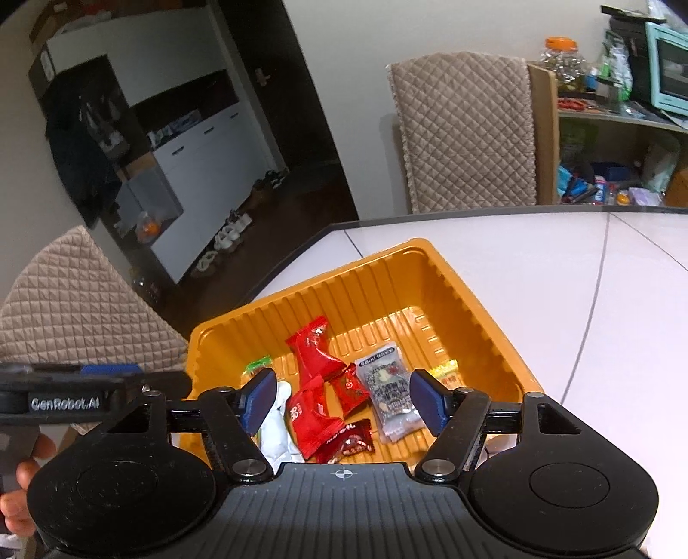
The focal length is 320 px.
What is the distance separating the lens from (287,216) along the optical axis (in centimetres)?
234.5

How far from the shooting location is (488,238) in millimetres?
395

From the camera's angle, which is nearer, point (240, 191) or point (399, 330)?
point (399, 330)

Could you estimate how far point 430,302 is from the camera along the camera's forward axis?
0.316 meters

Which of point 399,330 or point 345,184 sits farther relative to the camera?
point 345,184

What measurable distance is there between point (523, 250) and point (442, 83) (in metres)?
0.709

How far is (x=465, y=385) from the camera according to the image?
0.858ft

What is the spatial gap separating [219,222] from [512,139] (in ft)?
7.046

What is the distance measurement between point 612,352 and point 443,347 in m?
0.180

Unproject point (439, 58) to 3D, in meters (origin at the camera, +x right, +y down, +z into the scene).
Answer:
(0.283, -0.702, 0.721)

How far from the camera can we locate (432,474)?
0.179 ft

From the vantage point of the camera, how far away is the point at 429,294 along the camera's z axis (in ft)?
1.035

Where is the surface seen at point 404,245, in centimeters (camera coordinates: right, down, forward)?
(6.3, -5.2, 32.2)

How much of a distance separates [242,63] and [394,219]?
9.548 feet

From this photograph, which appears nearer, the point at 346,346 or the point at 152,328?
the point at 346,346

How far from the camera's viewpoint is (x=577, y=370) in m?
0.233

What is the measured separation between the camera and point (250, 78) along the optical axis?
240.5cm

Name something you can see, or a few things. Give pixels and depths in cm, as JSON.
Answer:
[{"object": "ribbed orange plastic tray", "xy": [378, 296], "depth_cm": 33.6}]
